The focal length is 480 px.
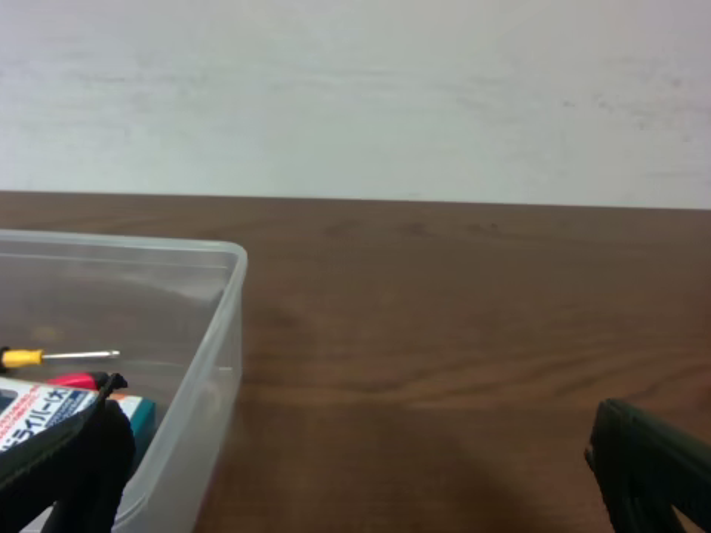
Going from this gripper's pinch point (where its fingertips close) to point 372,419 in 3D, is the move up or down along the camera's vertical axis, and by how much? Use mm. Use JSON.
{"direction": "down", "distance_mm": 66}

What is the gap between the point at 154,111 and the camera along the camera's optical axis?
21.80 inches

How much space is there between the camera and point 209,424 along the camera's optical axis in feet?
0.85

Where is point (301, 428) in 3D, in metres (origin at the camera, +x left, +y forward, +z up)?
(0.034, 0.306, -0.103)

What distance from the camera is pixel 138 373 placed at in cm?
33.5

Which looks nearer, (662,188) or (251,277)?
(251,277)

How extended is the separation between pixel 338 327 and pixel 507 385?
137 mm

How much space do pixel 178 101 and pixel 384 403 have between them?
42.2 centimetres

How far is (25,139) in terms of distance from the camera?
0.57 meters

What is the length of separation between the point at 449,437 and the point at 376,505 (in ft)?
0.22

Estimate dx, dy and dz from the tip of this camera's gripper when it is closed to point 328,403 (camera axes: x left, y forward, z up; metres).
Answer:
(0.019, 0.230, -0.058)

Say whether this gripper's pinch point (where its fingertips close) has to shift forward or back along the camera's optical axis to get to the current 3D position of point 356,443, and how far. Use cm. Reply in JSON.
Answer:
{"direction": "forward", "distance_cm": 20.2}

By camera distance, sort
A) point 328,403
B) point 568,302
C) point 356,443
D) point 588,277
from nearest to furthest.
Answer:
point 356,443, point 328,403, point 568,302, point 588,277

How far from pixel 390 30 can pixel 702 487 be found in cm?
53.6

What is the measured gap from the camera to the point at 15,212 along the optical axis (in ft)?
1.79

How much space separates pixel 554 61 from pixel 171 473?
0.56 m

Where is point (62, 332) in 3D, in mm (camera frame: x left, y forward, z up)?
(201, 329, -45)

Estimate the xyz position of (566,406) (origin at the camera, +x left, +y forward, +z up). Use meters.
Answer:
(-0.145, 0.330, -0.097)

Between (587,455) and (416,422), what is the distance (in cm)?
10.6

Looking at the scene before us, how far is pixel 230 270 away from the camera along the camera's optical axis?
11.72 inches

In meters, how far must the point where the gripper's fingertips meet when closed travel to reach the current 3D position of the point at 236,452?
0.22

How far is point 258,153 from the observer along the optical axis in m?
0.58

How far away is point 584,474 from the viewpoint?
0.28 m

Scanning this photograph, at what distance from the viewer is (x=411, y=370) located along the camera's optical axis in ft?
1.17

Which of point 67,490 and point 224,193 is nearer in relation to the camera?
point 67,490

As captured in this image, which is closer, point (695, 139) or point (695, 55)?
point (695, 55)

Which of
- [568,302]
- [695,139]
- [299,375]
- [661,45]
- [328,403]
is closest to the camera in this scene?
[328,403]
